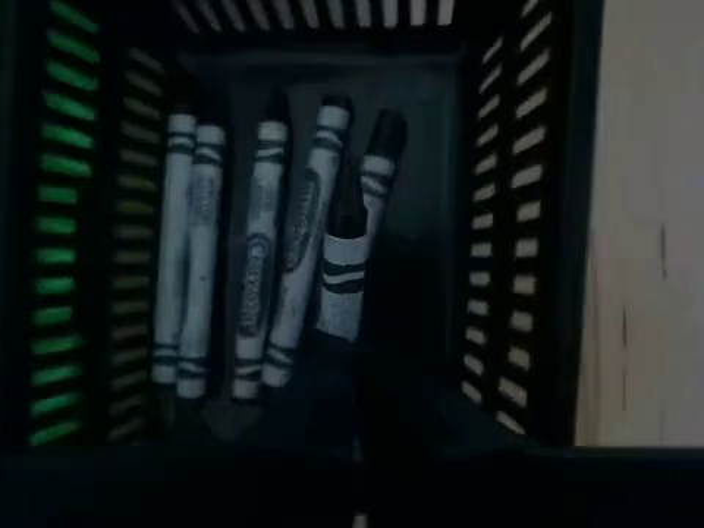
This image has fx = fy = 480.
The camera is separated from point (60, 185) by 10.5 cm.
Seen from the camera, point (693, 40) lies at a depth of 13.1 cm.
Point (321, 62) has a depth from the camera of 13.4 cm.
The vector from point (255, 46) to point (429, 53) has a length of 4.9 cm.
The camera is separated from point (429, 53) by 13.2 cm.
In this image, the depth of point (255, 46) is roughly 13.5 cm.
